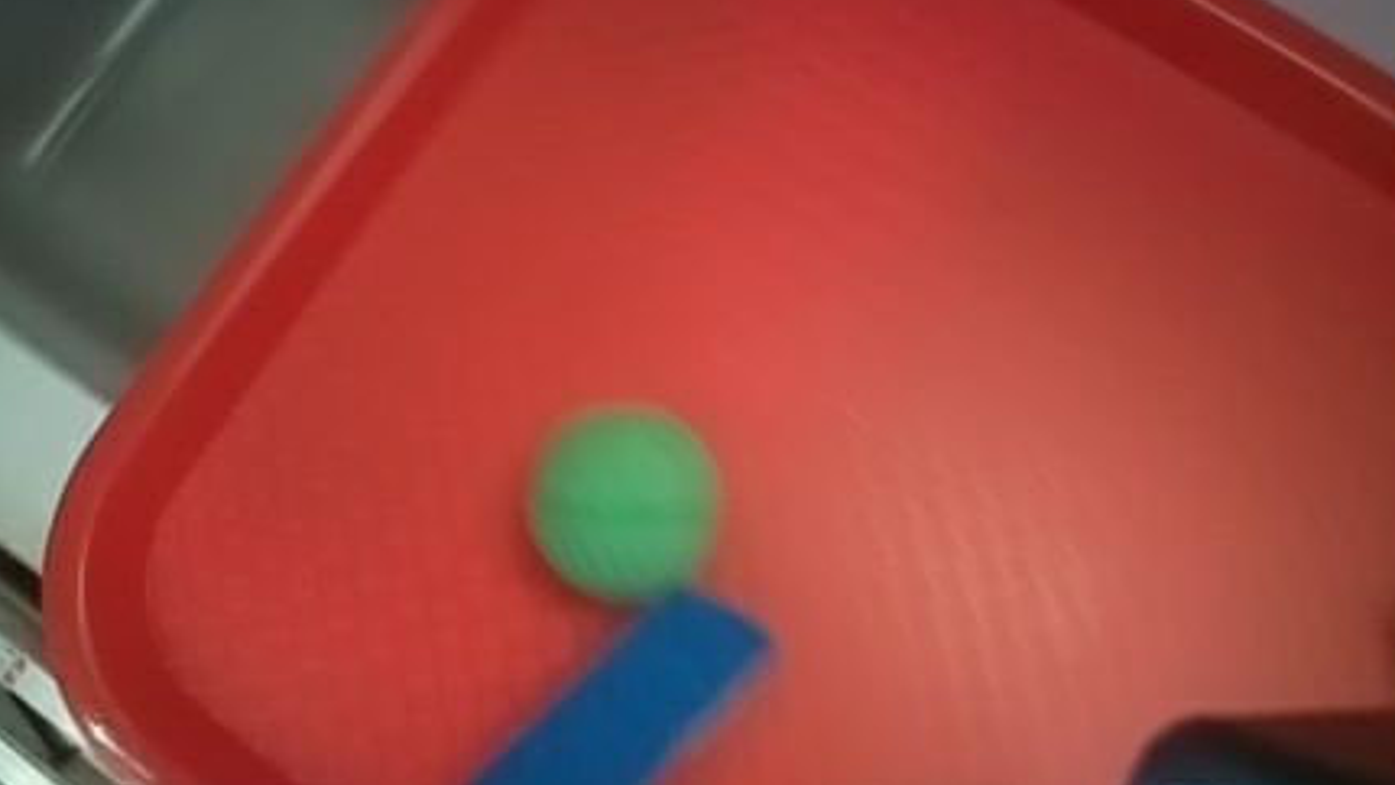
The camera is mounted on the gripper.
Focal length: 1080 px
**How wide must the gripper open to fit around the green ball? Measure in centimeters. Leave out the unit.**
3.8

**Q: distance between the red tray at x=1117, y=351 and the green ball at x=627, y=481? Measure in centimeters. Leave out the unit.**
12.3

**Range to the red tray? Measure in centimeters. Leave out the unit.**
25.2

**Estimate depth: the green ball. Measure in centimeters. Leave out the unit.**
21.2

